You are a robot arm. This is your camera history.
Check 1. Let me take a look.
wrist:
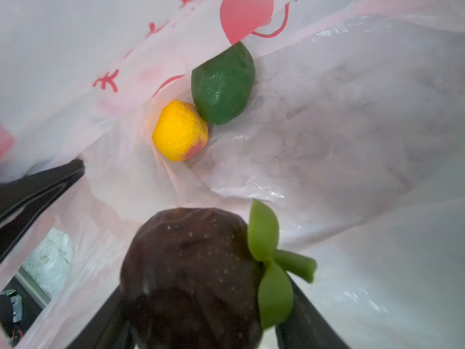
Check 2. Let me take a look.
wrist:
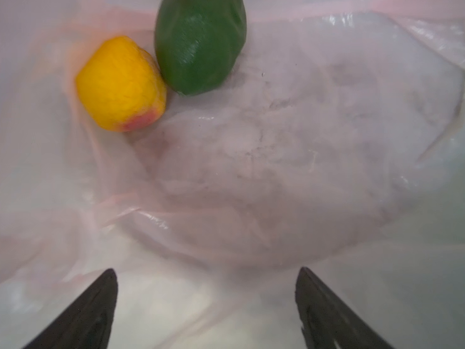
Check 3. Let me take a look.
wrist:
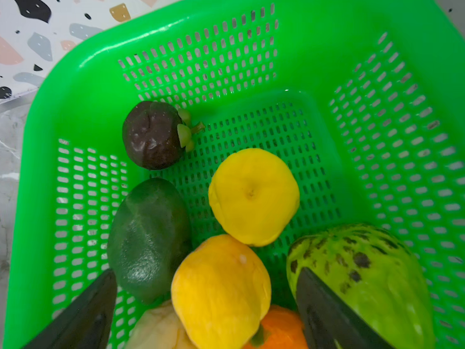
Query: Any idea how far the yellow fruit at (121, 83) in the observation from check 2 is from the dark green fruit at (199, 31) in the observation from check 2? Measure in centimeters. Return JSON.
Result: {"value_cm": 6.1}
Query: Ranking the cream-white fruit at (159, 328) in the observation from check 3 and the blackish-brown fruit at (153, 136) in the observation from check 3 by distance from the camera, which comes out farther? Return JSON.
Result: {"value": "blackish-brown fruit"}
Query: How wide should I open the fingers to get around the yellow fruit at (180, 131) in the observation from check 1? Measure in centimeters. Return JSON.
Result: {"value_cm": 5.6}
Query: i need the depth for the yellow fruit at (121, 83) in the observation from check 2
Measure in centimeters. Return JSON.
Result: {"value_cm": 13.9}
